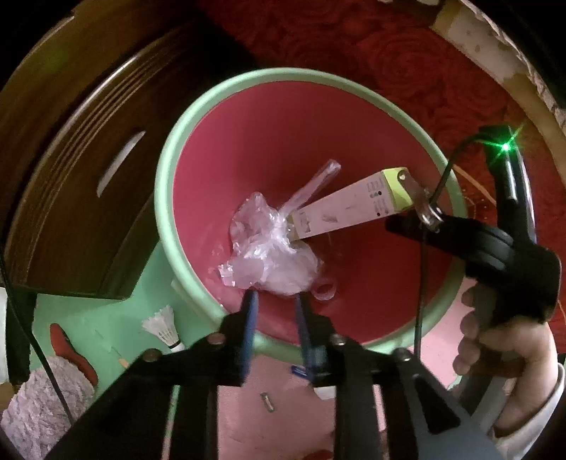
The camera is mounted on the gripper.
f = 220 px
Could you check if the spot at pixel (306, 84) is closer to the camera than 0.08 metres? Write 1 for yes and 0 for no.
0
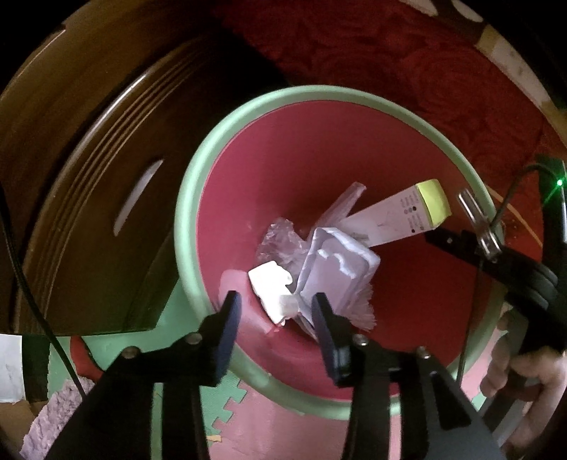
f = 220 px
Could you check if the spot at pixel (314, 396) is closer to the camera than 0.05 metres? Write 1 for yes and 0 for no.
0
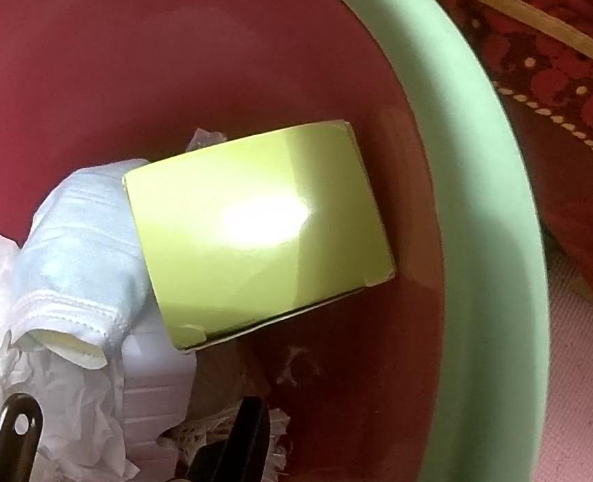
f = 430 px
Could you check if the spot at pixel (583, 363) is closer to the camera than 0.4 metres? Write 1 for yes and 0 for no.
1
